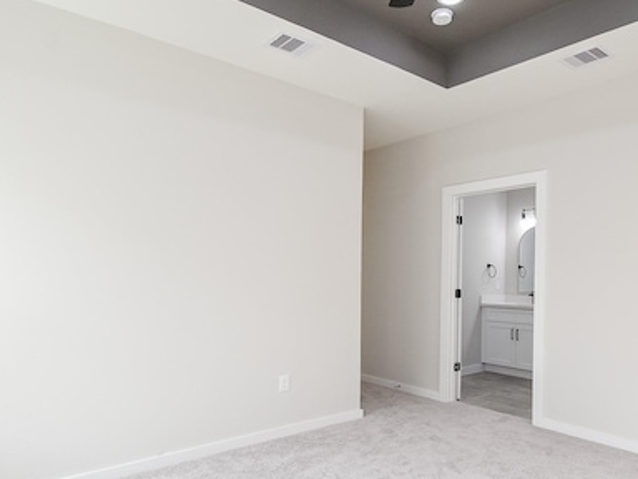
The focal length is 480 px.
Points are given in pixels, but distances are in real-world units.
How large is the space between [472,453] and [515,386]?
88.7 inches

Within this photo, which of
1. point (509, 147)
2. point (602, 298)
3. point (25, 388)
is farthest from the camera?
point (509, 147)

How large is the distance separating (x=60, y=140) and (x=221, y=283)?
1234 millimetres

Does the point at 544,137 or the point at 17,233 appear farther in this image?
the point at 544,137

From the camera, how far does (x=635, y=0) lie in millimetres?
2664

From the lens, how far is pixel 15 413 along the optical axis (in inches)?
105

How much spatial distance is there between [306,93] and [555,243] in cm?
231

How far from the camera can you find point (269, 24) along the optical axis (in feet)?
9.80

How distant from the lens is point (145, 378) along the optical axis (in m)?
3.05

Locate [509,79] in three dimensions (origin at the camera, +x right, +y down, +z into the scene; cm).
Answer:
(142, -117, 350)

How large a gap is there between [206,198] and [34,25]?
1.26 metres

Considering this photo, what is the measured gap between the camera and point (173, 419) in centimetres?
312

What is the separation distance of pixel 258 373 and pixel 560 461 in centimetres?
219

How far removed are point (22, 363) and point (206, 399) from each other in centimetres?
107

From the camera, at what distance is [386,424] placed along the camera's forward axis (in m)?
3.76

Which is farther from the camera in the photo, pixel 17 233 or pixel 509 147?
pixel 509 147

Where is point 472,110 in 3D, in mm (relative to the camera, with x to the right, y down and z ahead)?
(1354, -1109, 4142)

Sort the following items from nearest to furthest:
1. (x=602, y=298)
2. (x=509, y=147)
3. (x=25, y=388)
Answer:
(x=25, y=388) → (x=602, y=298) → (x=509, y=147)

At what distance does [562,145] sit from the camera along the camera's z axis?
3.67m

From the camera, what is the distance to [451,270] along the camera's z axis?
4.54 metres

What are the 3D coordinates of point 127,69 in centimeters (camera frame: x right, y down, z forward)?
(-113, -101, 316)

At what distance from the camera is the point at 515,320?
17.8 feet

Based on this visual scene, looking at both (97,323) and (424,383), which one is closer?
(97,323)
